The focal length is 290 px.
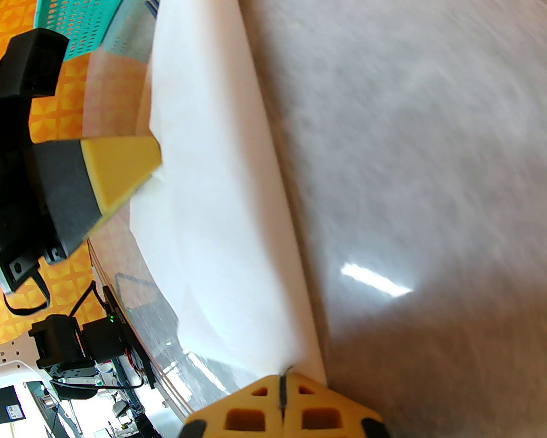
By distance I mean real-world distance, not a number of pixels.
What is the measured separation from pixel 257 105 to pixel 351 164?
0.102 feet

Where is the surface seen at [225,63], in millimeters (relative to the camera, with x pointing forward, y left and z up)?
(68, 14, 48)

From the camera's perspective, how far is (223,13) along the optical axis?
0.065 meters

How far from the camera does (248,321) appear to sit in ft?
0.298

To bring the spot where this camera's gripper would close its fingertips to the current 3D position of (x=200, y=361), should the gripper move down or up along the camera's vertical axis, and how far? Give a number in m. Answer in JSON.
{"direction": "down", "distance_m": 0.027}

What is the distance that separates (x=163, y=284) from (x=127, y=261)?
4.12 inches

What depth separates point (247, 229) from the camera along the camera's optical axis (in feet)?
0.256

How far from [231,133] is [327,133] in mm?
26

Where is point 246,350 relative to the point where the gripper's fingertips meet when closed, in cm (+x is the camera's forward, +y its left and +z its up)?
(0.9, 1.3, 0.7)

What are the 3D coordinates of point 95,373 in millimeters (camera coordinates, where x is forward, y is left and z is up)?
(297, 251, -191)

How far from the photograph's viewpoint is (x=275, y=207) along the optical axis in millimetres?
74

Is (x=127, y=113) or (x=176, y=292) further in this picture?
(x=127, y=113)

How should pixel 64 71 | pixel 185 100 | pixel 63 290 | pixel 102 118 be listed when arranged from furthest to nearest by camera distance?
pixel 63 290
pixel 64 71
pixel 102 118
pixel 185 100

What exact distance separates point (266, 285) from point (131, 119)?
16.3cm

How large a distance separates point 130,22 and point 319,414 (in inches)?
11.33

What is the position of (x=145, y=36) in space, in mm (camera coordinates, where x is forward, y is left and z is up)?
(139, 88, 133)

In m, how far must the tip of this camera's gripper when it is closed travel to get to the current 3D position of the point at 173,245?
0.081

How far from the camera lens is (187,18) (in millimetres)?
70

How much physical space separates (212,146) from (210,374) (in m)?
0.128

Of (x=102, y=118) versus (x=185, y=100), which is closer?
(x=185, y=100)

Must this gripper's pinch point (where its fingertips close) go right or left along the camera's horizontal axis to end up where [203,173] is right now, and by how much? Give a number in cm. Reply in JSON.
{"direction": "left", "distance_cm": 2.6}

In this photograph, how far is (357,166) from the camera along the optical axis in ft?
0.199

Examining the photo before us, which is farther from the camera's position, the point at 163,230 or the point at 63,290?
the point at 63,290

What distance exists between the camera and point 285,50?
0.067m

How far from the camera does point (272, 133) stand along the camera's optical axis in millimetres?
77

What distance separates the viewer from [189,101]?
0.273 ft

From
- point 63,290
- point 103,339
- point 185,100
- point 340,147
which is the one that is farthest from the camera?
point 63,290
